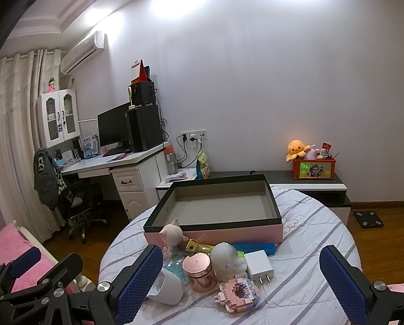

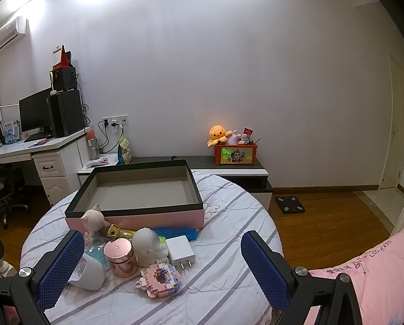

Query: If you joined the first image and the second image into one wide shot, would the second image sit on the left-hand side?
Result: no
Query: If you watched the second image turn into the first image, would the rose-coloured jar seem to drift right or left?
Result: right
